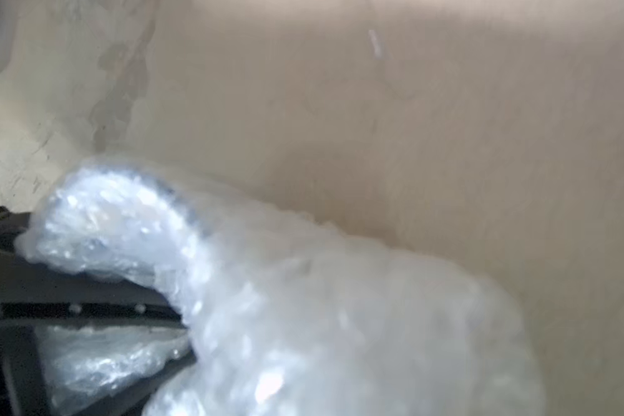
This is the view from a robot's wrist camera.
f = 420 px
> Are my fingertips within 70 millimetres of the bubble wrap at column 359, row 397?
yes
